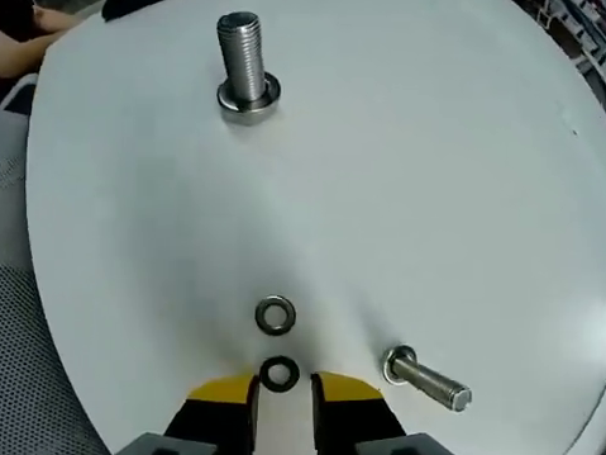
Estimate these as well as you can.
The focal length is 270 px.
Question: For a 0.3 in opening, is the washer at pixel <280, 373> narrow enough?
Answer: no

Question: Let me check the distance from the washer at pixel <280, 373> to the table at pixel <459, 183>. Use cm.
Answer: roughly 15.6 cm

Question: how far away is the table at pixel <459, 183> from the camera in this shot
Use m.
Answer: roughly 0.135 m

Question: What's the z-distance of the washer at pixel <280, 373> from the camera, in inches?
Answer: roughly 4.9 in

